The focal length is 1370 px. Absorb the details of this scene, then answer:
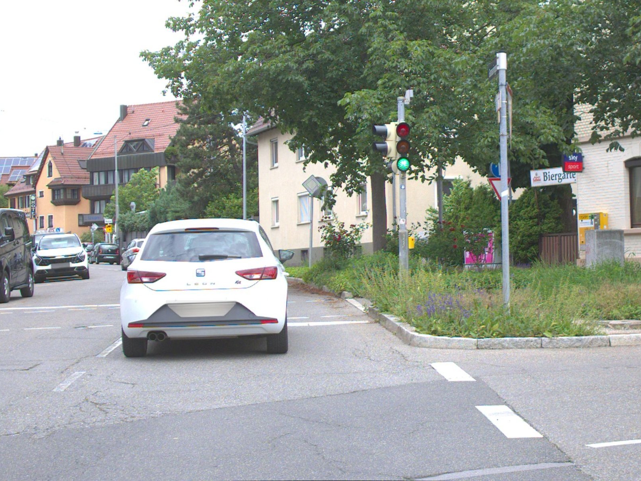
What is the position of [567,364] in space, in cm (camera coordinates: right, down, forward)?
(235, 117, 1302)

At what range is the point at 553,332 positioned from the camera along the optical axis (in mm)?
14611

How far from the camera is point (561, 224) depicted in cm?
4104

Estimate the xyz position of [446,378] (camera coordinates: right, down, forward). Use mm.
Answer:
(1124, 1218, 12221)

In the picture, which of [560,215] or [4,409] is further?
[560,215]

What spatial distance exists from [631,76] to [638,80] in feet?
1.29

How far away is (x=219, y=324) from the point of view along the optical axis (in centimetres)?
1331

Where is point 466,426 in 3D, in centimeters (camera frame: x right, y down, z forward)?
(101, 128, 954)

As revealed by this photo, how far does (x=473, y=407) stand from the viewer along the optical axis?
10.4 metres

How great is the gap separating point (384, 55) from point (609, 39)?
6.89 m

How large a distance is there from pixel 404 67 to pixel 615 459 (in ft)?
70.4

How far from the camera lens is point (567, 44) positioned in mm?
20051

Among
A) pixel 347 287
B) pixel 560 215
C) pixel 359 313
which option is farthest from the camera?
pixel 560 215

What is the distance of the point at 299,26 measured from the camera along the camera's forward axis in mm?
29332

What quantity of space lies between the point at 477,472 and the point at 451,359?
581 cm

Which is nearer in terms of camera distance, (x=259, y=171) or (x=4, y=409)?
(x=4, y=409)

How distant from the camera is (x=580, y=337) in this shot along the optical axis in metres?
14.5

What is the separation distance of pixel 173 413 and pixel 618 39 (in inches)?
477

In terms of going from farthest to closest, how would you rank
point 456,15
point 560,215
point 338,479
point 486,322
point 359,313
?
point 560,215
point 456,15
point 359,313
point 486,322
point 338,479

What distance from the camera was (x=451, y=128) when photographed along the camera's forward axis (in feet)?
90.5

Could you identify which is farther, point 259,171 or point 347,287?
point 259,171

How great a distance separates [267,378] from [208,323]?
132cm

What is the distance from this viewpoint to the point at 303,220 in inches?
2504
